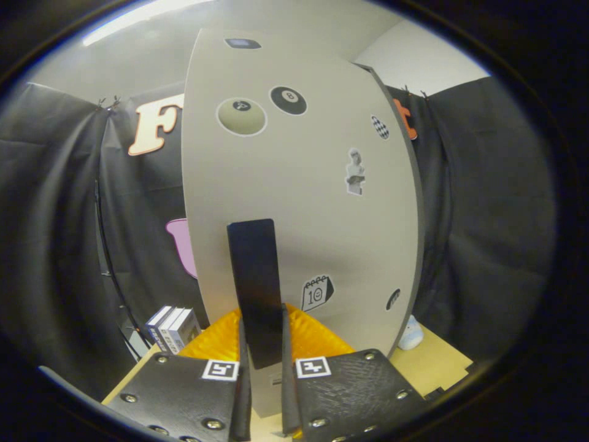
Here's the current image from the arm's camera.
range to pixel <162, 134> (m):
0.571
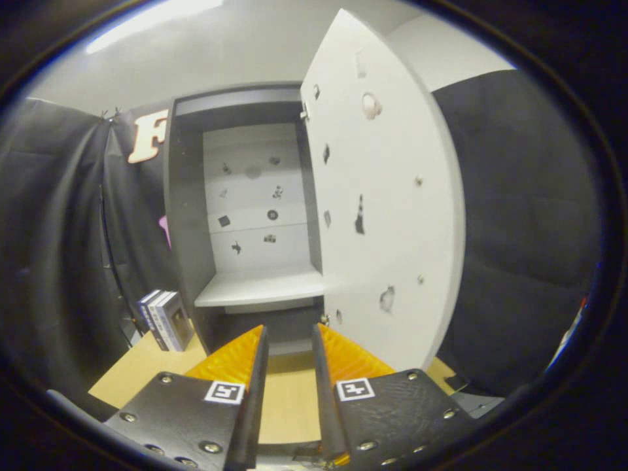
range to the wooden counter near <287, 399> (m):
0.397
